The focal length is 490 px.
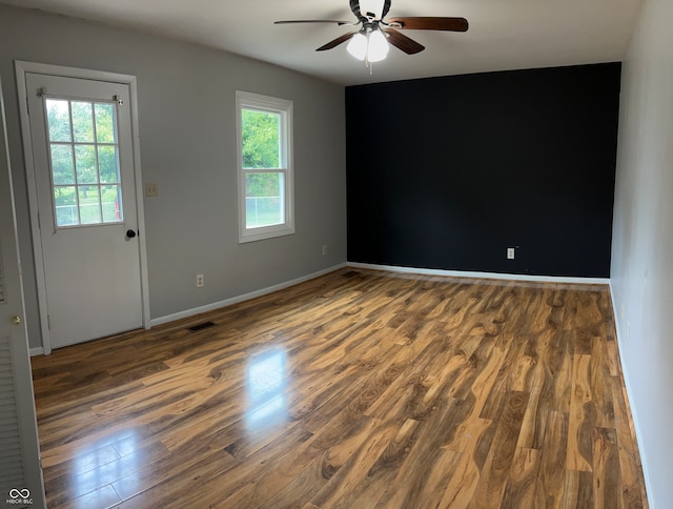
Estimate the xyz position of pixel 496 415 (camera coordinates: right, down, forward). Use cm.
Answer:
(87, 88, 268)

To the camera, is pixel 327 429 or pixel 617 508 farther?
pixel 327 429

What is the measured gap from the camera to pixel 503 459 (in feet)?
7.48

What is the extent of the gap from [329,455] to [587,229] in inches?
176

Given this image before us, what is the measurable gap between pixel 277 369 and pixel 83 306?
1650 millimetres

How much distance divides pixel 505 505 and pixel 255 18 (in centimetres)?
339

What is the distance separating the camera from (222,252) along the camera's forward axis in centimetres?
483

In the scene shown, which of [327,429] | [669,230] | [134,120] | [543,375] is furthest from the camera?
[134,120]

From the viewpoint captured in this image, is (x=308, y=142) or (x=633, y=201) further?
(x=308, y=142)

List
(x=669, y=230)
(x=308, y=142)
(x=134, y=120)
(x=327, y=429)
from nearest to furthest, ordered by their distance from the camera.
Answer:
1. (x=669, y=230)
2. (x=327, y=429)
3. (x=134, y=120)
4. (x=308, y=142)

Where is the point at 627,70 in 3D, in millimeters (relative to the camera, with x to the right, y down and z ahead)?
(2623, -1655, 4445)

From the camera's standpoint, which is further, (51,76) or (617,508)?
(51,76)

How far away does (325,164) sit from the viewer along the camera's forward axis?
20.6 ft

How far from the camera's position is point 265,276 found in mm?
5414

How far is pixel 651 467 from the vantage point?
1.95 m

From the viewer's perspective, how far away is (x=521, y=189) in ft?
18.9

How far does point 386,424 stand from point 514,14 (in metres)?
2.93

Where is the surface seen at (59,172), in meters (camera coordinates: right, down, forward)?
(-2.00, -0.59, 3.55)

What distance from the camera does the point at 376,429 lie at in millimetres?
2562

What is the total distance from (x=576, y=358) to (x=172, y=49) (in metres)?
4.01

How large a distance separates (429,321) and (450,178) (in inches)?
92.0

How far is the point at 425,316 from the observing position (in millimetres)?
4559

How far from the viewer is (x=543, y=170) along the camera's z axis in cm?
564
